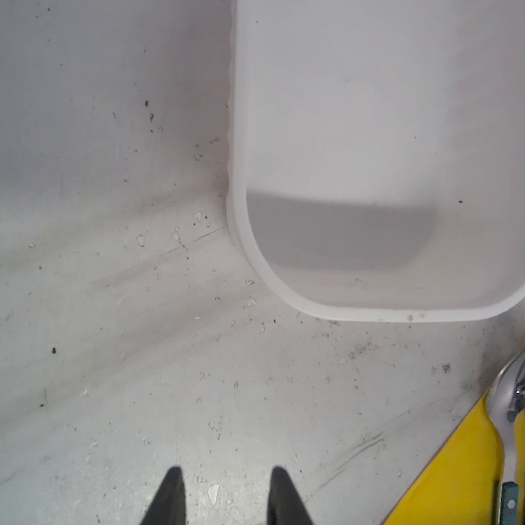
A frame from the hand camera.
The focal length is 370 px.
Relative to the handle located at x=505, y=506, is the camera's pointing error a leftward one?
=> Yes
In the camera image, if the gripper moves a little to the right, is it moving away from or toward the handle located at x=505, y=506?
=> Toward
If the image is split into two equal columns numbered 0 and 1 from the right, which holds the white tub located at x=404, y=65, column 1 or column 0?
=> Column 0
